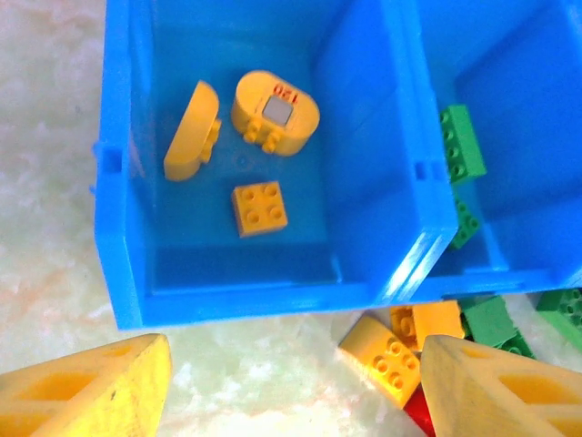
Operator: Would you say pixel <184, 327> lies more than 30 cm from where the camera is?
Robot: Nope.
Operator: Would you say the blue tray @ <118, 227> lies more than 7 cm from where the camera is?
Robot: Yep.
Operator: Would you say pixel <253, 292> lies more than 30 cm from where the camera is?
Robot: Nope.
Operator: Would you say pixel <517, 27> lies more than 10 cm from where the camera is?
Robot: Yep.
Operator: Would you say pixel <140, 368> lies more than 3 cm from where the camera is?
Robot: Yep.
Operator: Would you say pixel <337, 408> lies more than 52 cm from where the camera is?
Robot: Nope.
